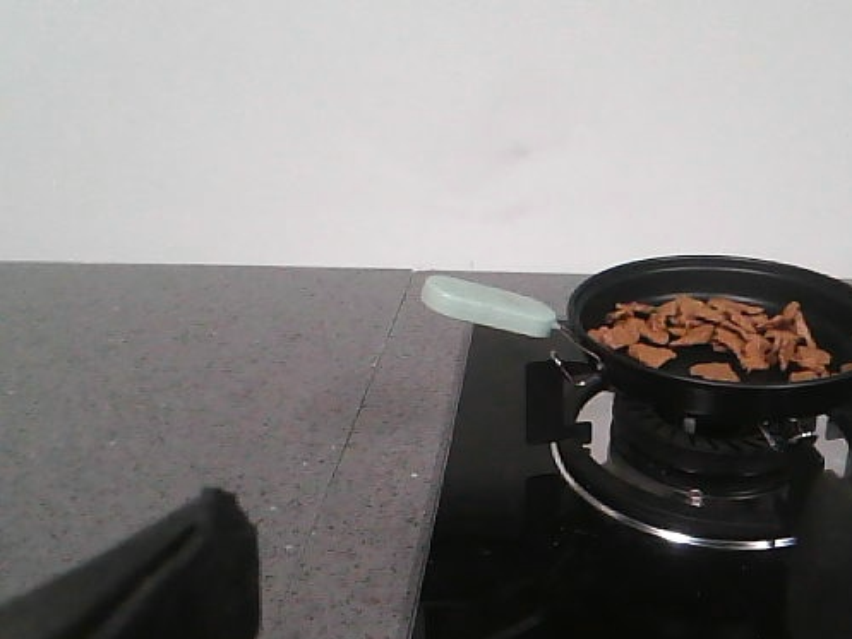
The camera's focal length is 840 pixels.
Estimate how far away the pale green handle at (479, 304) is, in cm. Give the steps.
Physical size: about 6.5 cm
Edge pixels: (421, 289), (558, 324)
Size in the image = sqrt((558 - 421)^2 + (324 - 289)^2) = 141 px
Depth = focal length * physical size / size in the image = 840 * 6.5 / 141 = 38.7 cm
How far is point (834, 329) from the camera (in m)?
0.462
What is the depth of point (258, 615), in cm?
10.0
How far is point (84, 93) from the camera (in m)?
0.644
